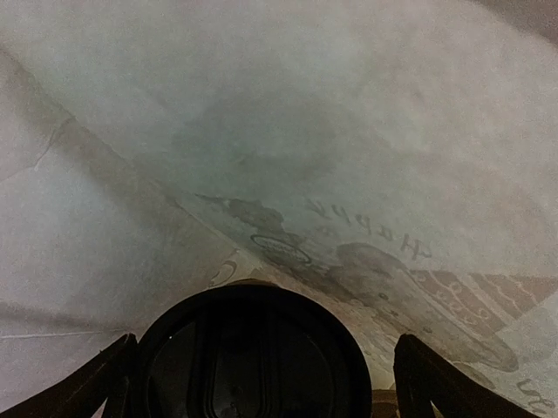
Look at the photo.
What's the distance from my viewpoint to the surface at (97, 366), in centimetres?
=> 6.7 centimetres
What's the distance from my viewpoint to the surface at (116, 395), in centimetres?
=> 7.6 centimetres
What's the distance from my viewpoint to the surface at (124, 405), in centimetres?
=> 7.6 centimetres
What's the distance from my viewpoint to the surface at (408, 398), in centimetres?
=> 7.9 centimetres
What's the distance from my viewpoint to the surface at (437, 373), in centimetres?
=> 6.5 centimetres
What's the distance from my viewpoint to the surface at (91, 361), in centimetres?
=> 7.0 centimetres
